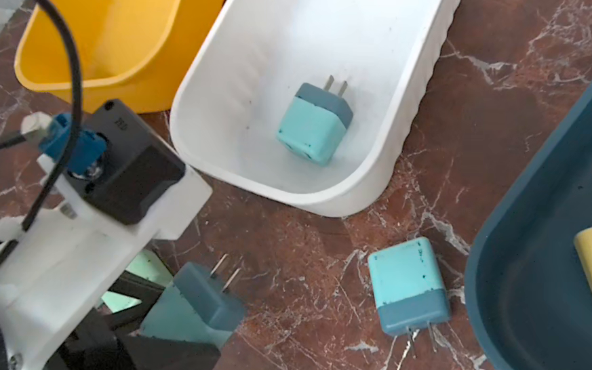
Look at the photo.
What's farther from the viewpoint: point (400,31) or point (395,124)? It's point (400,31).
Check if point (292,94) is closer to camera than point (110,66). (yes/no) Yes
Point (255,14) or point (129,61): which one is farther away from the camera? Point (129,61), by depth.
What's the z-distance of point (378,49) from the camera? Give it in centimetres. Round it. It's 36 centimeters away.
